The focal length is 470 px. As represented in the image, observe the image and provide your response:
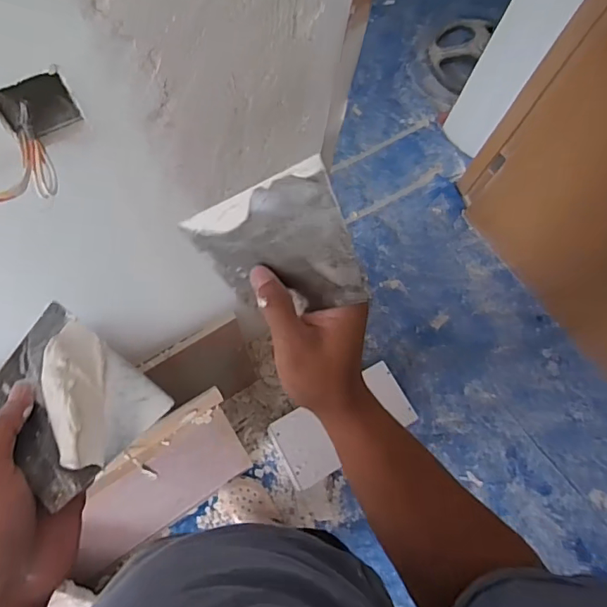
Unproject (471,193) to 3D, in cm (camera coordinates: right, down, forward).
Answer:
(60.1, -40.2, 169.4)

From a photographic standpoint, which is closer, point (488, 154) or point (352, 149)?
point (488, 154)

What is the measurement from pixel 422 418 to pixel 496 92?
3.444 feet

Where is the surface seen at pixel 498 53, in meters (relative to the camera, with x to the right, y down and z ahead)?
(0.595, -0.763, 1.389)

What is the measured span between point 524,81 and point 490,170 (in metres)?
0.315

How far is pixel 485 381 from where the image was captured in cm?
162.4

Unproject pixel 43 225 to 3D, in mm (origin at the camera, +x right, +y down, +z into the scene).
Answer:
(-451, -137, 790)

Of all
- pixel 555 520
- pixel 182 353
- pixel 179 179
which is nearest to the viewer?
pixel 179 179

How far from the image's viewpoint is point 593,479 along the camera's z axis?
5.171 ft

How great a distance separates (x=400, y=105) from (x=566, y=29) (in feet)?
2.673

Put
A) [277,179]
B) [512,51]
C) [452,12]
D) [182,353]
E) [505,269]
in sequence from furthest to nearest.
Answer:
[452,12], [505,269], [512,51], [182,353], [277,179]

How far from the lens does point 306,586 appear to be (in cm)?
44.3

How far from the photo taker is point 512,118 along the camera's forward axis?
1.394 metres

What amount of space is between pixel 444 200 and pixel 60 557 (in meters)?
1.668

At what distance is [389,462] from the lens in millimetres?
410

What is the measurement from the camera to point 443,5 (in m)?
2.205

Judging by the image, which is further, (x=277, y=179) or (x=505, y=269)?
(x=505, y=269)

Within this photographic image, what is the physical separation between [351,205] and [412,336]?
0.516 meters

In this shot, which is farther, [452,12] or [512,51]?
[452,12]

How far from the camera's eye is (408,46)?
1933 mm

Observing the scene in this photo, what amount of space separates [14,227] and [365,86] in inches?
62.12

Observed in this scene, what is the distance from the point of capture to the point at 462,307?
1.654 meters

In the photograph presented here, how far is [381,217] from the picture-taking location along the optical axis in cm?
177.4
